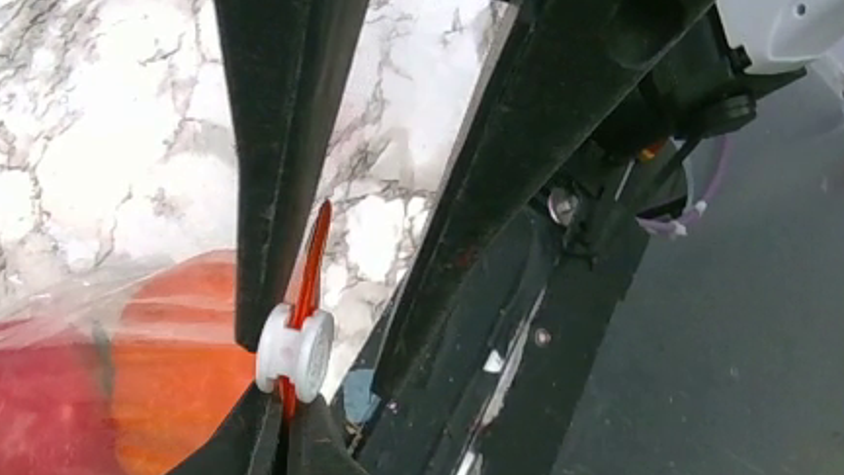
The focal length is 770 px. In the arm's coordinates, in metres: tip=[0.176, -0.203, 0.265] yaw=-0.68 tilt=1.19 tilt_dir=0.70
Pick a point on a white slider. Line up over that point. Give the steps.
White slider: at (295, 354)
Spot straight below the gripper: (161, 452)
Error right in the picture ~ -0.006 m, after correcting for the viewing angle (in raw pixels, the point is right of the landing spot)
Error up in the picture ~ 0.007 m
Picture right, in the arm's axes = (cos(yaw), sin(yaw)) = (cos(-0.68), sin(-0.68)) = (0.778, -0.629)
Picture up, in the arm's axes = (-sin(yaw), cos(yaw)) = (0.629, 0.778)
Move = error right * picture right + error up * picture up = -0.006 * (0.778, -0.629) + 0.007 * (0.629, 0.778) = (0.000, 0.009) m
New position = tip + move = (0.176, -0.203) + (0.000, 0.009) = (0.176, -0.194) m
Length of the move = sqrt(0.000**2 + 0.009**2) = 0.009 m
Lined up to begin with (within 0.02 m)? 0.009 < 0.02, so yes
